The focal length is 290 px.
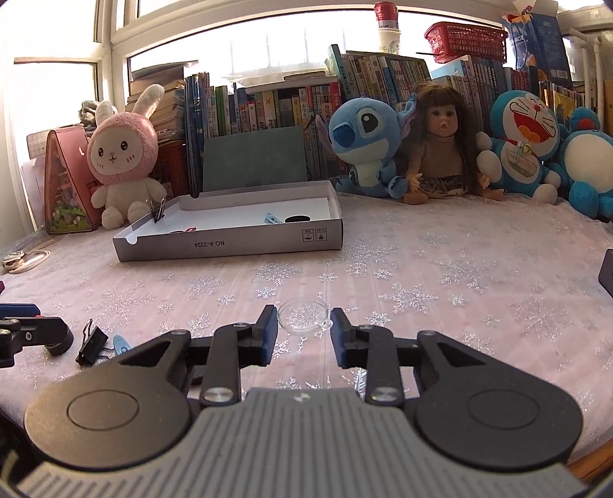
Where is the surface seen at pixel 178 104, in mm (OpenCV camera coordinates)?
(-278, -310, 536)

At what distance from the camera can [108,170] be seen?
18.04 inches

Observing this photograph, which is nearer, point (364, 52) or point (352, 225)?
point (352, 225)

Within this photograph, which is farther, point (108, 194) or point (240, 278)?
point (108, 194)

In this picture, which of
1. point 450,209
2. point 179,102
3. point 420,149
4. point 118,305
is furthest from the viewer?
point 179,102

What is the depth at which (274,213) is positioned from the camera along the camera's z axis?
458 millimetres

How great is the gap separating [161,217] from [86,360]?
1.081 ft

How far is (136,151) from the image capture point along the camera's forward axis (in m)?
0.465

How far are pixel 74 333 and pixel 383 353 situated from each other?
27.3cm

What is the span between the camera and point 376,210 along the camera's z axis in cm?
43.6

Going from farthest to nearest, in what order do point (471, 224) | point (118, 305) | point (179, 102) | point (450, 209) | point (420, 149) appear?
1. point (179, 102)
2. point (420, 149)
3. point (450, 209)
4. point (471, 224)
5. point (118, 305)

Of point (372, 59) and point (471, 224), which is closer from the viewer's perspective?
point (471, 224)

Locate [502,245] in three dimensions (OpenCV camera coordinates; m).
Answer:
(0.244, 0.002, 0.288)

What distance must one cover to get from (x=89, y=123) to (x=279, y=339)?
81.0 centimetres

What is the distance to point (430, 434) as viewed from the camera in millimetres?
42

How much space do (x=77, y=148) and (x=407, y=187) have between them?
704mm

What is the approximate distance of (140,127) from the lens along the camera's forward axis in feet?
1.499

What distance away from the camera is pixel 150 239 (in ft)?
1.037

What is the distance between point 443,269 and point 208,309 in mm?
224

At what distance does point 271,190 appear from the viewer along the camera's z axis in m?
0.515

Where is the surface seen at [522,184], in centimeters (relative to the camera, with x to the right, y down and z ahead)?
(43.1, -11.7, 43.5)

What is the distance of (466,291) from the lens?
22.3 cm

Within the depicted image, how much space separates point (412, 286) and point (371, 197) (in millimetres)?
293
